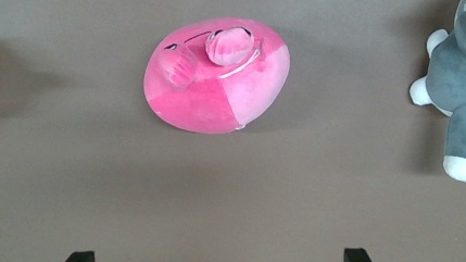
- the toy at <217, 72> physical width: 17.8 cm.
